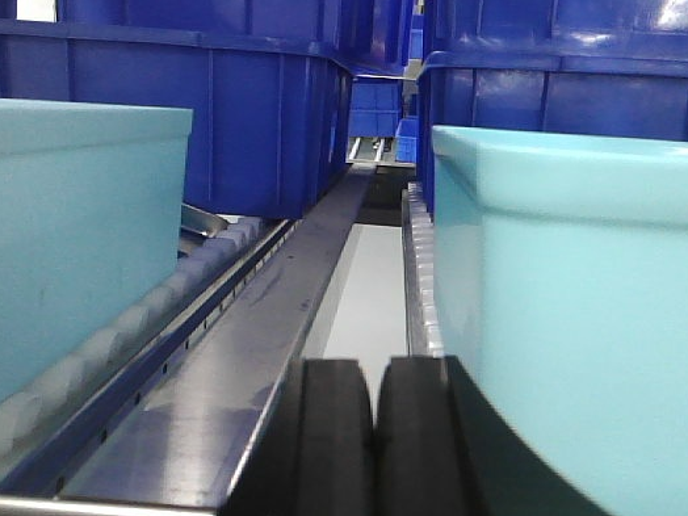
Depth estimate for point (x=210, y=254), please. I need it in cm. No need to be exact. Write numbers in words.
Fifty-one centimetres.
Point (x=82, y=193) nearer to the lens than point (x=86, y=47)?
Yes.
I want to know how far point (x=226, y=83) is from the camera. I need it in cm. No need to be exact. Write numbers in words.
Fifty-nine centimetres.
depth of point (x=578, y=336)
I need it in cm. No need to be exact. Write numbers in words.
Twenty centimetres.
How much distance separates the camera from point (x=67, y=143)? I need it in cm. No need to be exact. Write numbers in words.
Twenty-nine centimetres.
What distance separates point (x=647, y=448) from the camera? I need it in cm. No need to be exact. Write numbers in words.
Twenty-two centimetres.
So how far is point (x=578, y=336) from point (x=210, y=254)? I need it in cm. No need to be exact. Write numbers in words.
Thirty-five centimetres.
In the actual world, point (x=226, y=83) is how far from point (x=82, y=193)? I need it in cm. No need to be exact. Write numbers in words.
Thirty-one centimetres.
